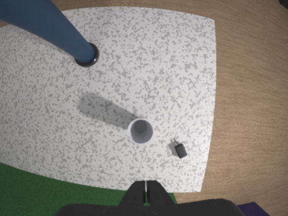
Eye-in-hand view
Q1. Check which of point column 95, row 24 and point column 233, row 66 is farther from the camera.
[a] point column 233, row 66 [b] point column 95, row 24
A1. [a]

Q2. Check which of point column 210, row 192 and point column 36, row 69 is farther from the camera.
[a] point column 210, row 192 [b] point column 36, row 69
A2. [a]

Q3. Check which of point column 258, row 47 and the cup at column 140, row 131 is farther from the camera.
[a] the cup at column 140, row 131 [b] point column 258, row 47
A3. [b]

